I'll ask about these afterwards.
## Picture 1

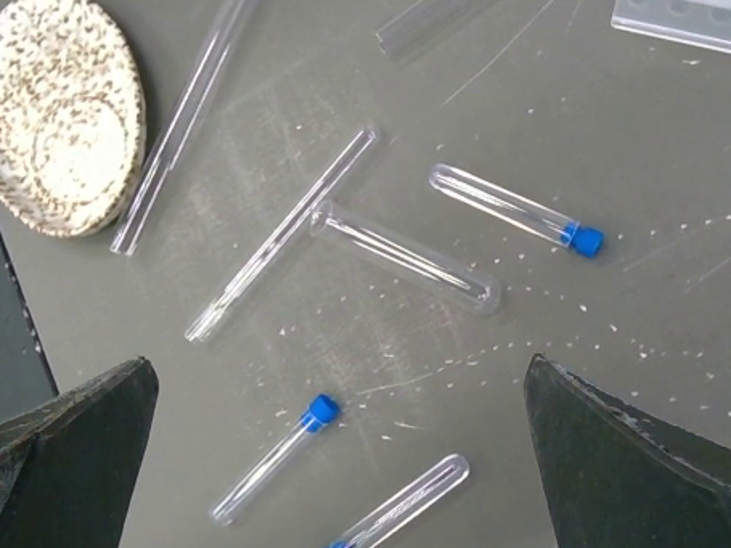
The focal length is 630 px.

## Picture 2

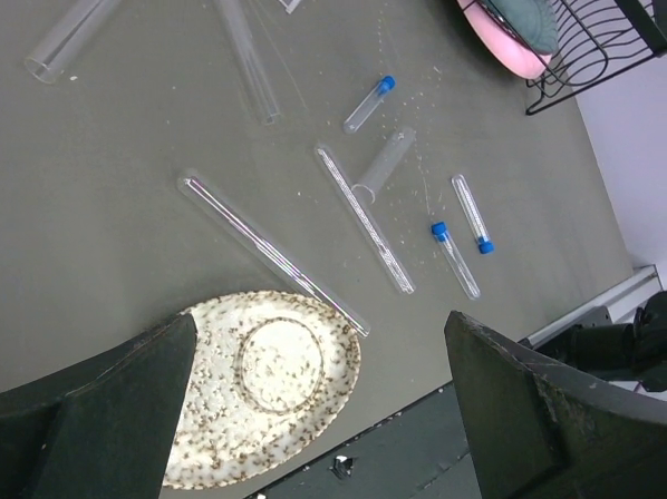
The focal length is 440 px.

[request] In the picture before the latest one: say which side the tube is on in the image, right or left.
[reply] Left
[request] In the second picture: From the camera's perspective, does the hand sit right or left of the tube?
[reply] Right
